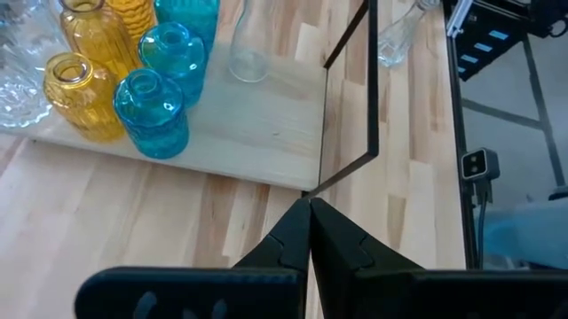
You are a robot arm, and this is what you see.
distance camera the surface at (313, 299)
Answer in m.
0.367
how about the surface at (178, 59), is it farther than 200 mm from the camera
Yes
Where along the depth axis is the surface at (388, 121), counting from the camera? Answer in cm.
49.6
